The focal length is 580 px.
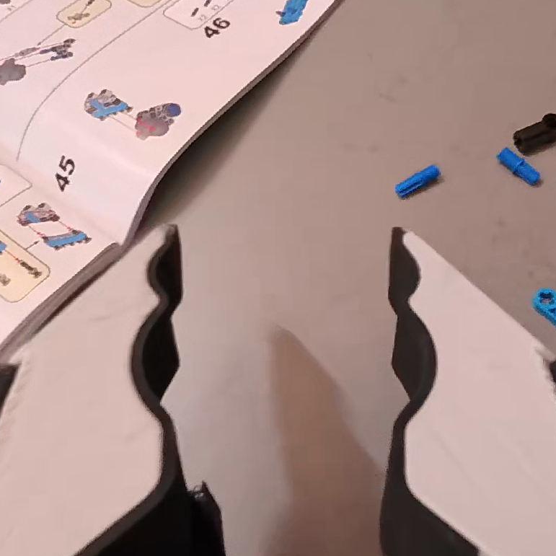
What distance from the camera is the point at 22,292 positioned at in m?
0.191

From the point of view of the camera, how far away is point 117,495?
0.071 meters

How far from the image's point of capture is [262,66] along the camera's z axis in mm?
226

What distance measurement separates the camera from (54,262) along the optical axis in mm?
197

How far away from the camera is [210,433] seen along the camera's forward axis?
18.0 cm

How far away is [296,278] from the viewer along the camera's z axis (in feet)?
0.647
